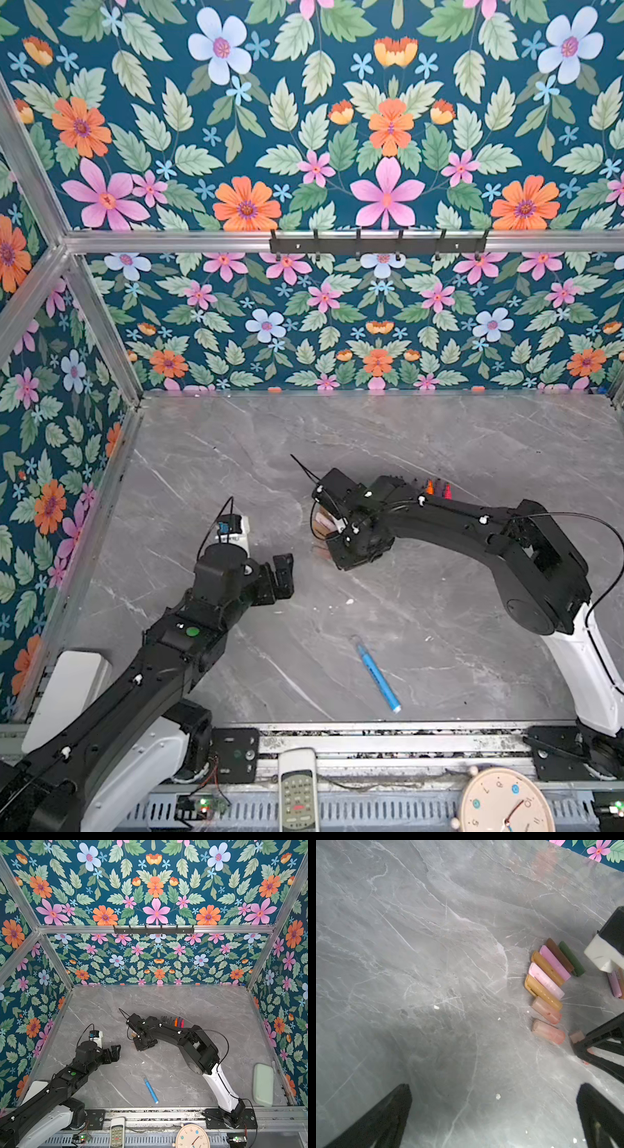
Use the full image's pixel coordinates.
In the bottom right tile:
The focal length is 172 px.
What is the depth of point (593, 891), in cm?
38.1
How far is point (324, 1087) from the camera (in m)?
0.134
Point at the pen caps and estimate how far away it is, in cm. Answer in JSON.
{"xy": [548, 981], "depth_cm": 22.7}
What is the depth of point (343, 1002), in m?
0.159
